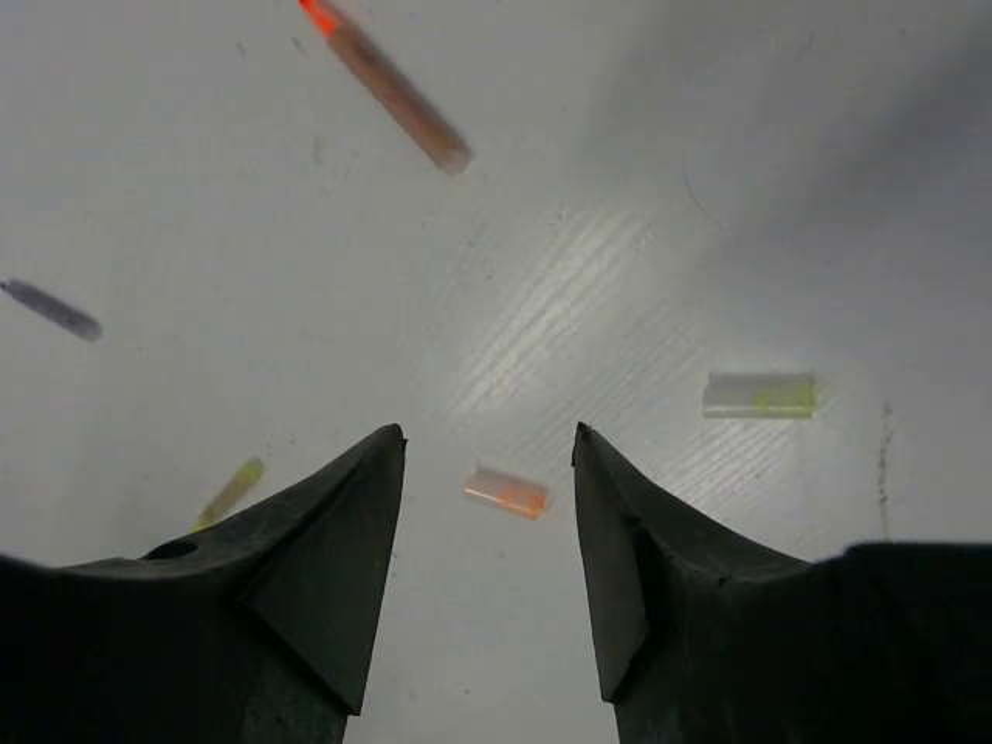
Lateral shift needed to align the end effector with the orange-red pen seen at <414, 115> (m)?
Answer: Taken left-right from the claw, the orange-red pen seen at <414, 115> is located 0.036 m left.
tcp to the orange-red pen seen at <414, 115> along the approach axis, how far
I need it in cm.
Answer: In the pointing direction, the distance still to close between the jaws and the orange-red pen seen at <414, 115> is 16.4 cm.
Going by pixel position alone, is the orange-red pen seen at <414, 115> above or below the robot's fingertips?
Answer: In the frame, the orange-red pen seen at <414, 115> is above the robot's fingertips.
